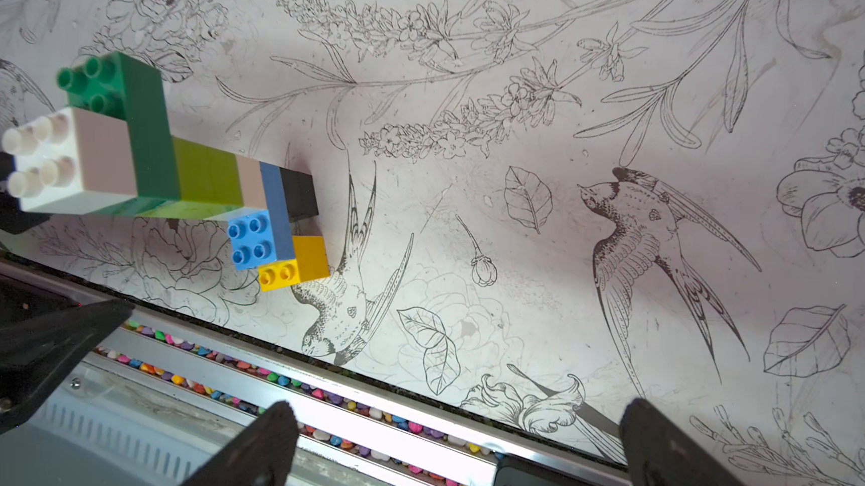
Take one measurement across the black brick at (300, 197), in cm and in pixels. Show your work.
True size ≈ 3.6 cm
Endpoints: (295, 171), (304, 219)
Size in the image = √((304 - 295)² + (219 - 171)²) = 49 px
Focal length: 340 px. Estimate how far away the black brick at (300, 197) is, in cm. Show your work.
Distance from the camera = focal length · true size / size in the image = 340 · 3.6 / 49 = 25.0 cm
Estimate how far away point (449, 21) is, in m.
0.264
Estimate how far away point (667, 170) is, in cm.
23.4
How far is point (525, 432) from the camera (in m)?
0.248
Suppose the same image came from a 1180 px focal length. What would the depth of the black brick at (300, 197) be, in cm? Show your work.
Distance from the camera = focal length · true size / size in the image = 1180 · 3.6 / 49 = 86.7 cm
